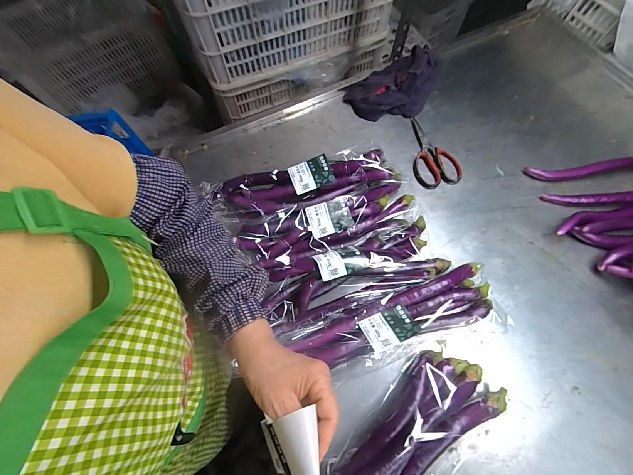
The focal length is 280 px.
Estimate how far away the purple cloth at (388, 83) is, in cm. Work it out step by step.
Endpoints: (354, 113), (440, 60)
True size ≈ 24.6 cm
Size in pixels = sqrt((440 - 354)^2 + (113 - 60)^2) = 101 px
Distance from the camera = focal length * true size / size in pixels = 280 * 24.6 / 101 = 68.2 cm
